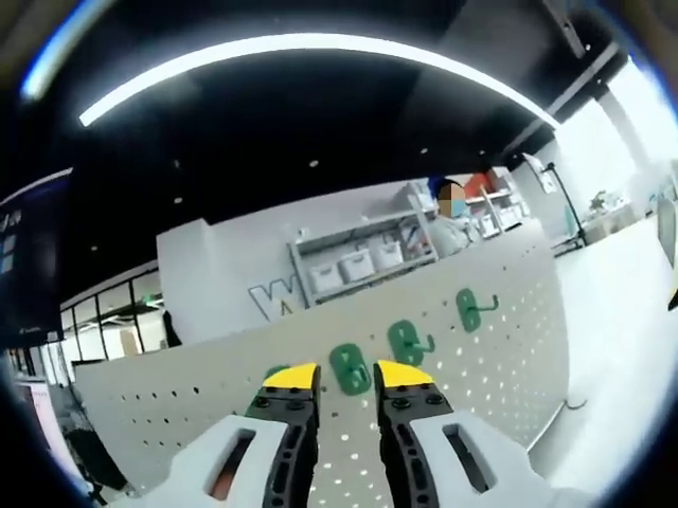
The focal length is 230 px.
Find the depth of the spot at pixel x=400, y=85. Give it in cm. Approximately 171 cm.
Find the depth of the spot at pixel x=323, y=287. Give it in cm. Approximately 212 cm.
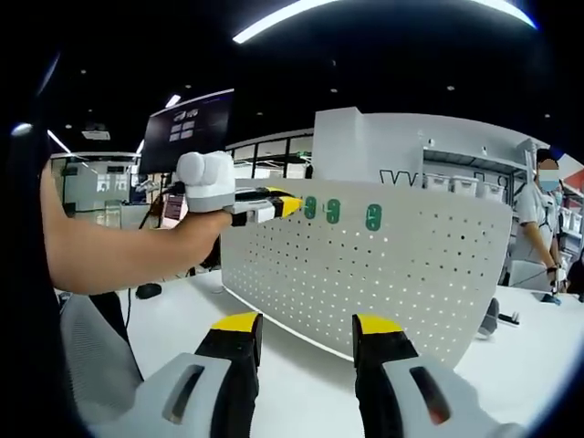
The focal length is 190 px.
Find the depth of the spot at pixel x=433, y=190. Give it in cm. Approximately 25 cm.
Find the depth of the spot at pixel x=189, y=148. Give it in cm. Approximately 67 cm.
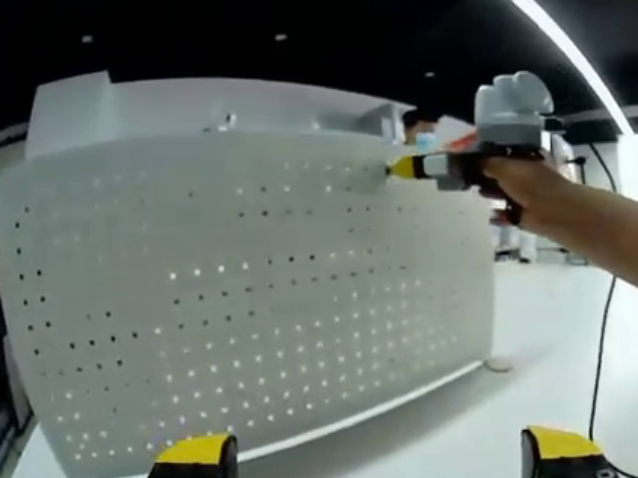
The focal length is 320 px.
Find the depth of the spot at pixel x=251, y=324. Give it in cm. Approximately 33 cm.
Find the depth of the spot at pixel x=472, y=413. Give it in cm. Approximately 35 cm.
